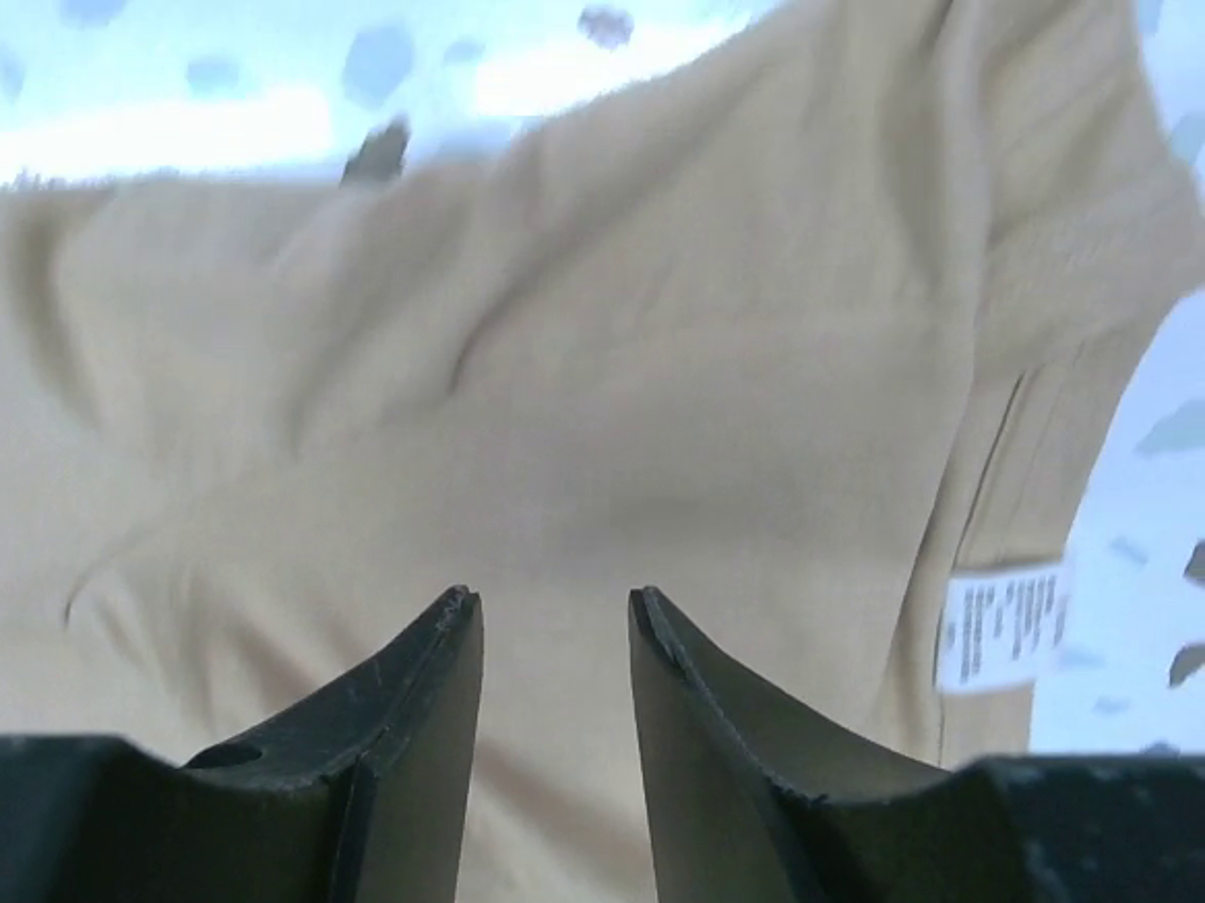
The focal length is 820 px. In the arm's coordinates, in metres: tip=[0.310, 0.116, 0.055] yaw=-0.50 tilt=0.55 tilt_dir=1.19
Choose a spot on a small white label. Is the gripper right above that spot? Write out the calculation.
Small white label: at (1005, 614)
Spot straight below the gripper: (568, 523)
Offset right in the image ≈ 0.105 m
Offset up in the image ≈ -0.020 m
Image right, in the arm's axes = (cos(yaw), sin(yaw)) = (cos(-0.50), sin(-0.50)) = (0.878, -0.479)
Image up, in the arm's axes = (-sin(yaw), cos(yaw)) = (0.479, 0.878)
Move = offset right × image right + offset up × image up = 0.105 × (0.878, -0.479) + (-0.020) × (0.479, 0.878) = (0.083, -0.068) m
Goal = tip + move = (0.310, 0.116) + (0.083, -0.068) = (0.393, 0.048) m
Length of the move = √(0.083² + (-0.068)²) = 0.107 m
Lined up (within 0.02 m)? 0.107 ≥ 0.02, so no
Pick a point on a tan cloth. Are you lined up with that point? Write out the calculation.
Tan cloth: at (776, 339)
Spot straight below the gripper: (568, 523)
Offset right in the image ≈ 0.044 m
Offset up in the image ≈ 0.043 m
Image right, in the arm's axes = (cos(yaw), sin(yaw)) = (cos(-0.50), sin(-0.50)) = (0.878, -0.479)
Image up, in the arm's axes = (-sin(yaw), cos(yaw)) = (0.479, 0.878)
Move = offset right × image right + offset up × image up = 0.044 × (0.878, -0.479) + 0.043 × (0.479, 0.878) = (0.059, 0.017) m
Goal = tip + move = (0.310, 0.116) + (0.059, 0.017) = (0.369, 0.133) m
Length of the move = √(0.059² + 0.017²) = 0.061 m
Lined up (within 0.02 m)? 0.061 ≥ 0.02, so no
